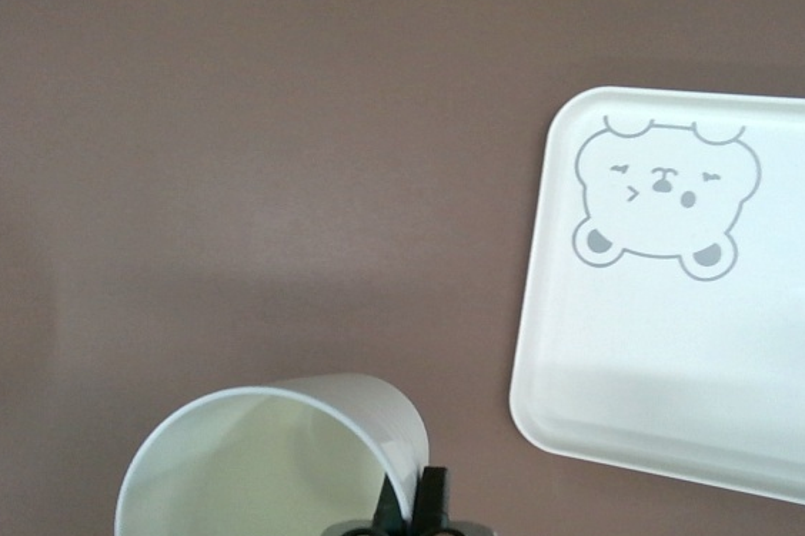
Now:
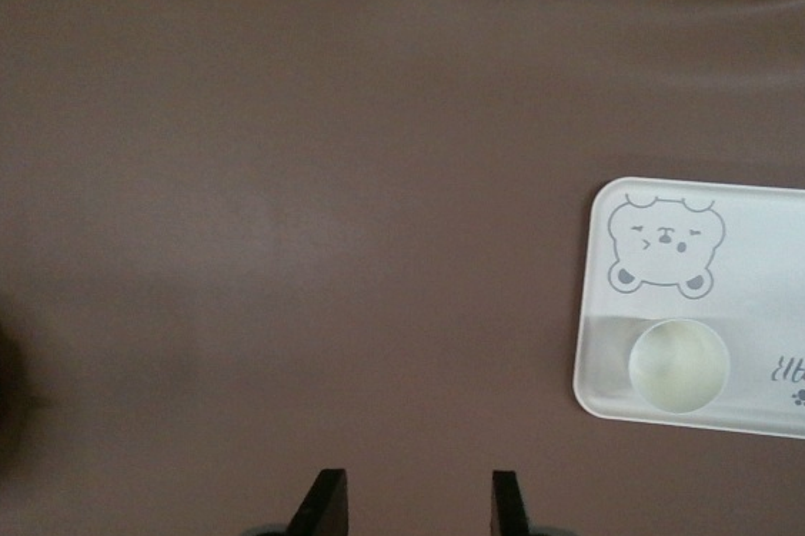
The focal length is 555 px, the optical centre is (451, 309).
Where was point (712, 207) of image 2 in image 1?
[742, 137]
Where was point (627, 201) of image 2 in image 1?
[605, 127]
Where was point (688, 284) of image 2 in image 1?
[696, 257]
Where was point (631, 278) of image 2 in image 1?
[607, 245]
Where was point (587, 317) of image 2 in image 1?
[536, 300]
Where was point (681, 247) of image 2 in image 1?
[688, 199]
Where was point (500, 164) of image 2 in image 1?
[424, 73]
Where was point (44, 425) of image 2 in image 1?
out of view
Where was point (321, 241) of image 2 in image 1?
[192, 181]
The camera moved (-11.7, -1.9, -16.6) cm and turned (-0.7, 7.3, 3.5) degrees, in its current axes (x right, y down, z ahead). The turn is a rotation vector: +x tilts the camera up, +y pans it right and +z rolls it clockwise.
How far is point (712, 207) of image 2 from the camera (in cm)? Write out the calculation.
Same point in image 1: (742, 137)
Lens distortion: small
With the camera's turn undone = (742, 137) rotated by (0.7, -7.3, -3.5) degrees = (648, 125)
Parallax in y = 125 − 207 = -82 px
Pixels from centre = 125 − 309 = -184 px
Depth = (focal length × move down − pixels from centre × move ahead) ÷ parallax = (555 × (-1.9) − (-184) × (-16.6)) ÷ (-82) = (-1054.5 − 3054.4) ÷ (-82) = -4108.9 ÷ (-82) = 50.1 cm
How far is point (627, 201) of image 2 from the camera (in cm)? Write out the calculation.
Same point in image 1: (605, 127)
Lens distortion: small
With the camera's turn undone = (605, 127) rotated by (0.7, -7.3, -3.5) degrees = (520, 117)
Parallax in x = 520 − 627 = -107 px
Pixels from centre = 520 − 451 = 69 px
Depth = (focal length × move right − pixels from centre × move ahead) ÷ parallax = (555 × (-11.7) − 69 × (-16.6)) ÷ (-107) = (-6493.5 − (-1145.4)) ÷ (-107) = -5348.1 ÷ (-107) = 50.0 cm
